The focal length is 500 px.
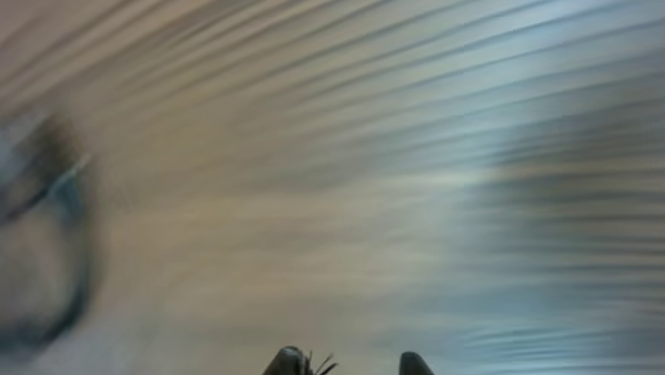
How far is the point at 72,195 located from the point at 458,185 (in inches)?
9.44

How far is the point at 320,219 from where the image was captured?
9.71 inches

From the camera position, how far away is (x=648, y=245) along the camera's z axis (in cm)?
18.7

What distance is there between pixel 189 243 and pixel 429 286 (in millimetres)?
139

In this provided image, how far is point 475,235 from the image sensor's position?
8.48 inches

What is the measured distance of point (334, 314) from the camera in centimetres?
25.6

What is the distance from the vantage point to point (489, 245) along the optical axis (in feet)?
0.702

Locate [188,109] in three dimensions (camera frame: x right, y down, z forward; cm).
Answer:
(-7.5, -4.1, 26.7)

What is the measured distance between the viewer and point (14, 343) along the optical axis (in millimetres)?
381

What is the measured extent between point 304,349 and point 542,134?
0.539 ft

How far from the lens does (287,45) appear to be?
234 mm

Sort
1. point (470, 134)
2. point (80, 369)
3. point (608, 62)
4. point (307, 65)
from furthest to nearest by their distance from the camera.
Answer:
point (80, 369)
point (307, 65)
point (470, 134)
point (608, 62)

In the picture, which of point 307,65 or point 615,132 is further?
point 307,65

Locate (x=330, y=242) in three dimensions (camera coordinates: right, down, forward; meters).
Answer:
(0.000, 0.027, 0.247)

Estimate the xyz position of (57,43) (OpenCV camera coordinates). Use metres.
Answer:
(-0.158, -0.083, 0.296)

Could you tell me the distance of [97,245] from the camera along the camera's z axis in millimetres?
319

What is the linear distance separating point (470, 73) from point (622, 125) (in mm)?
61

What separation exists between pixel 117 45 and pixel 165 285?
139mm

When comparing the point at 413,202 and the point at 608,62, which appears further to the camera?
the point at 413,202

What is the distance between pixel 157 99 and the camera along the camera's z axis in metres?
0.274

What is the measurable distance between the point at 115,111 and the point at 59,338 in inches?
7.00

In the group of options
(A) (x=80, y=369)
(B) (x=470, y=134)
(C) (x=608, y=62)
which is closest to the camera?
(C) (x=608, y=62)

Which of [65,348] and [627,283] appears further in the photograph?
[65,348]
